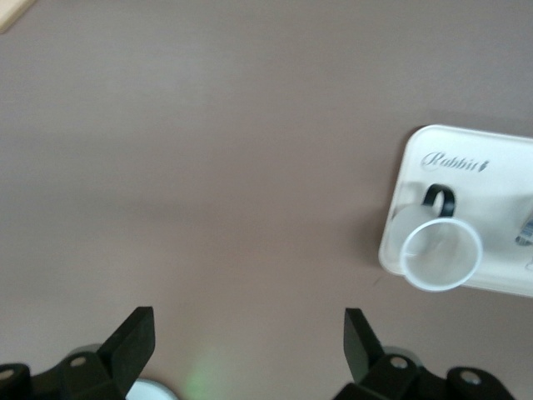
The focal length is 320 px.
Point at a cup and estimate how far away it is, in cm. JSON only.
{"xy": [437, 247], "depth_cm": 47.1}
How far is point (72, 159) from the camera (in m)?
0.500
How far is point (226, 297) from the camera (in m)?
0.539
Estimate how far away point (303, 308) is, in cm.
53.1
